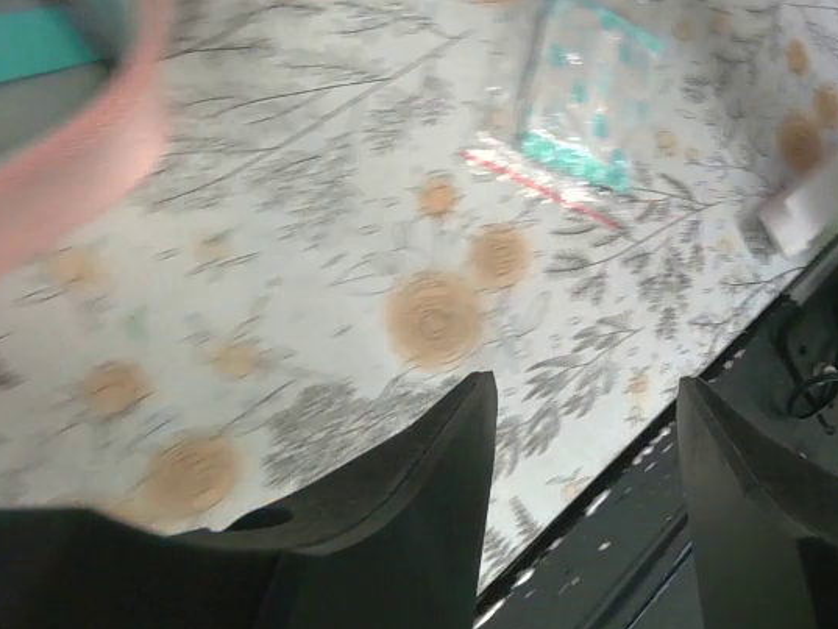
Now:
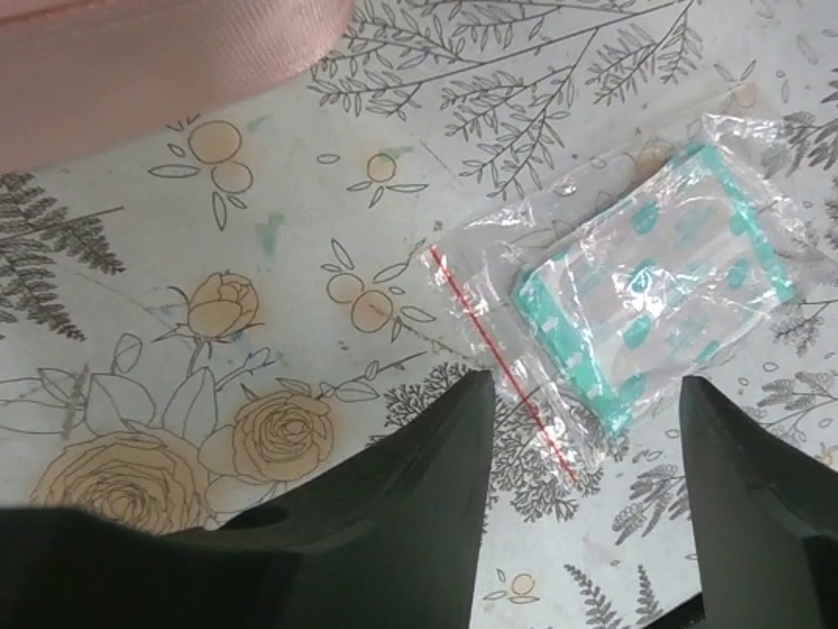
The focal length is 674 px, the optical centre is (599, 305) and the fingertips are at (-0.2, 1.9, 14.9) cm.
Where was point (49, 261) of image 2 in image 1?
out of view
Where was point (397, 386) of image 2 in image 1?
[274, 413]
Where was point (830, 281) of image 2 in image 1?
[605, 243]
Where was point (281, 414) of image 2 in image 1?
[184, 461]
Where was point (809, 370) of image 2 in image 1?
[607, 315]
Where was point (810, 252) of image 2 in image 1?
[582, 224]
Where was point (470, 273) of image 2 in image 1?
[311, 311]
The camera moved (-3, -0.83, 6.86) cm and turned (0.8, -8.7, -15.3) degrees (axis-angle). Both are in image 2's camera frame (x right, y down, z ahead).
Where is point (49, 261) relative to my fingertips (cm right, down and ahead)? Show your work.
Match in image 1: out of view, so can't triangulate
Estimated depth ~ 16.5 cm
Right of the camera ~ -13.7 cm
Down from the camera ~ -1.1 cm
From the fingertips = (right, down, depth) - fingertips = (-13.7, -1.1, 16.5) - (-0.2, 1.9, 14.9) = (-13.5, -3.0, 1.6) cm
Between the fingers? no
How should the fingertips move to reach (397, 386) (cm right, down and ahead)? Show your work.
Match in image 1: (274, 413)
Lens distortion: small
Without the rotation = (274, 413) rotated by (-0.8, 8.7, 15.3) degrees = (374, 344)
Disparity in y = 344 - 386 = -42 px
Pixels from centre = 344 - 305 = 39 px
Depth = (focal length * move down - pixels from centre * move ahead) / disparity = (674 * (-0.83) - 39 * 6.86) / (-42) = (-559.42 - 267.54) / (-42) = -826.96 / (-42) = 19.7 cm
Right of the camera = (x - centre x) * depth / focal length = (397 - 599) * 19.7 / 674 = -5.9 cm
Down from the camera = (y - centre y) * depth / focal length = (386 - 305) * 19.7 / 674 = 2.4 cm
From the fingertips = (right, down, depth) - fingertips = (-5.9, 2.4, 19.7) - (-0.2, 1.9, 14.9) = (-5.7, 0.5, 4.8) cm
Between the fingers? no
